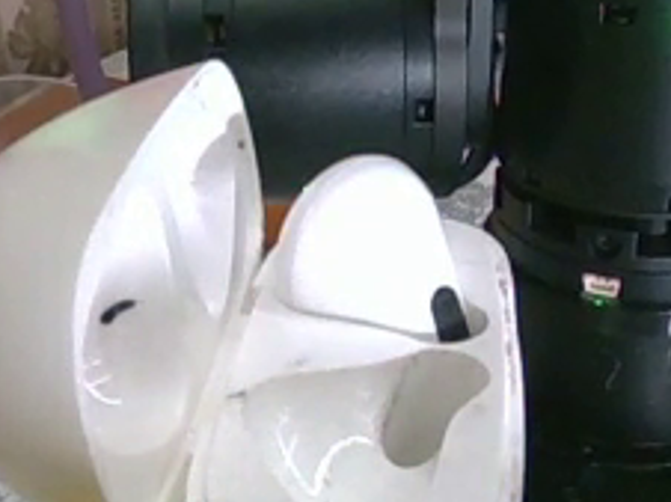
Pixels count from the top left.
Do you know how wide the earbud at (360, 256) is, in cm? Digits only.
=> 1.2
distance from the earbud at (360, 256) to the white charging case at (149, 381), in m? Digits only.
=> 0.021
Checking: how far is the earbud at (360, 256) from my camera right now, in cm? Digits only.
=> 8.5
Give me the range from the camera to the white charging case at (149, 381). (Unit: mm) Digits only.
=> 70
